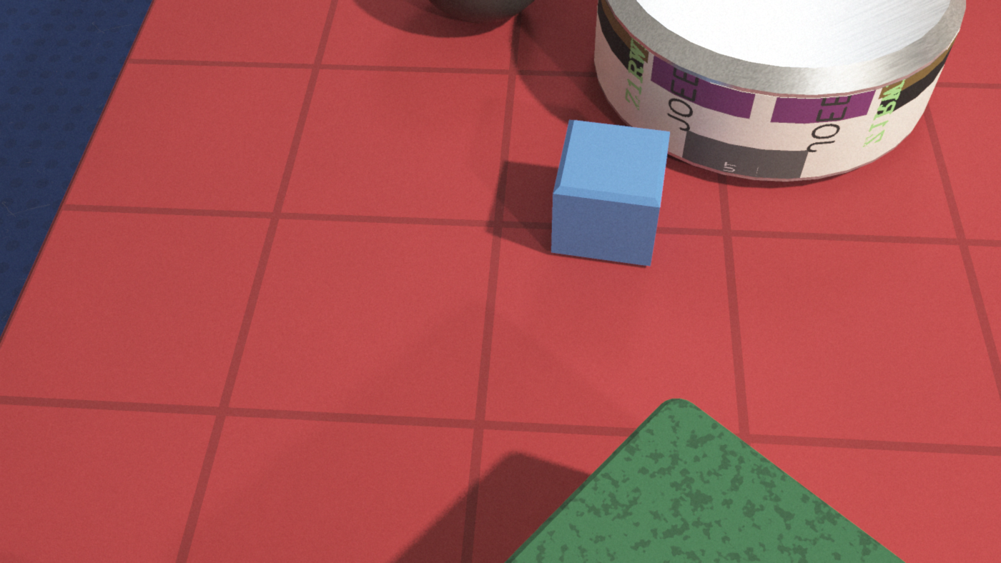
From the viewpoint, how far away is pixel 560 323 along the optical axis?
211mm

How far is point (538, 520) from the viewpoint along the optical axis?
18.4cm

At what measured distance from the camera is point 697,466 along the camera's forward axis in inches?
5.86

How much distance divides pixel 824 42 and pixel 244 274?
0.138 m

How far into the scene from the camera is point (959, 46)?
0.262 meters

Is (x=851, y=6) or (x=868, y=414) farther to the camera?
(x=851, y=6)

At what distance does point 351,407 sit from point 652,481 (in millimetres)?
75

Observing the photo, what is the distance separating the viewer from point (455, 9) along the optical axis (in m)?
0.255

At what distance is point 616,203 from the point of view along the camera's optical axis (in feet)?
0.668

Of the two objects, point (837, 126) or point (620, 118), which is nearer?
point (837, 126)

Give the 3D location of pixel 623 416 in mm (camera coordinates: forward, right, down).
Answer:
(197, 25, 27)

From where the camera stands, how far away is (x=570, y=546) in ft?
0.465

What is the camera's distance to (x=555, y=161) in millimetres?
240

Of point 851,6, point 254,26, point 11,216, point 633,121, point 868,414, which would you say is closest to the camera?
point 868,414

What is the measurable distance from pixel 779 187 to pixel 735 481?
10.5 centimetres

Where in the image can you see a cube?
[608, 192]

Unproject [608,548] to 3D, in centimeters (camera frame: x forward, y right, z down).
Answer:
(14.1, 1.6, 3.9)

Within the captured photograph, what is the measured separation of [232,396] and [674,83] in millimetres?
117
